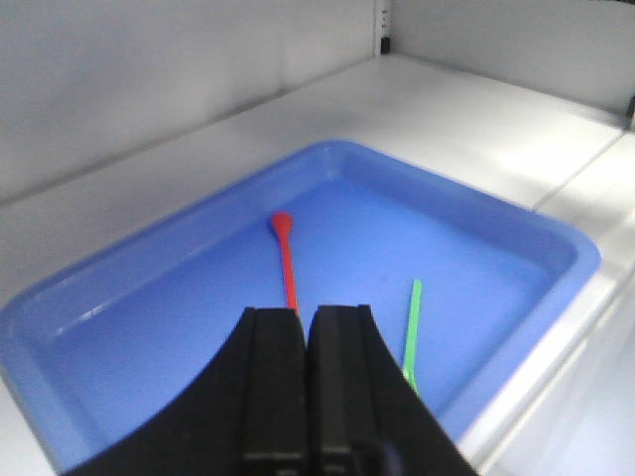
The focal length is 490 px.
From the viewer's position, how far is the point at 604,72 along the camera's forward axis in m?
0.556

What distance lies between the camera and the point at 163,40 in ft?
1.684

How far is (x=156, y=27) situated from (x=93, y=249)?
0.793 ft

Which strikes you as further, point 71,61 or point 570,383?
point 71,61

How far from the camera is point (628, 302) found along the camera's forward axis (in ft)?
1.197

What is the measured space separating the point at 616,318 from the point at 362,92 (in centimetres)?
39.9

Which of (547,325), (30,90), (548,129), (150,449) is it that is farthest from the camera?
(548,129)

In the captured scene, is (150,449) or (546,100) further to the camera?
(546,100)

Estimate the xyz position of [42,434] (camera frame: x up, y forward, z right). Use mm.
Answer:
(-109, 245, -131)

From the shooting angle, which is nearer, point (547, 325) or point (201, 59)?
point (547, 325)

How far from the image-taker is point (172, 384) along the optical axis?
0.973ft

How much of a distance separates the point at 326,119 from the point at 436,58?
0.230 metres

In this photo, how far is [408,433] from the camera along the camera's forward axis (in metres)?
0.071

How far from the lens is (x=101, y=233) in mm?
425

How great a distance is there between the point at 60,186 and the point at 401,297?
14.05 inches

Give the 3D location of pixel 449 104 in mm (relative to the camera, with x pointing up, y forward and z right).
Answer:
(135, 595, 174)

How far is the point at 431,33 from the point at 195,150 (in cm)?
38.0

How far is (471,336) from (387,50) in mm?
537

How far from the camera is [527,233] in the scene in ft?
1.160

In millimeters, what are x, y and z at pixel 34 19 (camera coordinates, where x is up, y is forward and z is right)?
(171, 427, -236)

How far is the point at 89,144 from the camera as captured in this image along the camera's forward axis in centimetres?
50.9

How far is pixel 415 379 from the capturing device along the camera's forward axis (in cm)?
29.0

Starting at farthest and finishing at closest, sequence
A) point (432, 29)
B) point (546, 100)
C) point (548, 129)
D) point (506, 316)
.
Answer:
point (432, 29) → point (546, 100) → point (548, 129) → point (506, 316)
